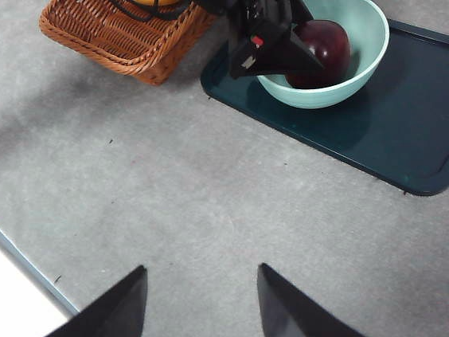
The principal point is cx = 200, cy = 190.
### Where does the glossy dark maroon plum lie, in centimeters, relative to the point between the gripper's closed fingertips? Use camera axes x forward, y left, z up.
[18.9, -10.6, 16.3]

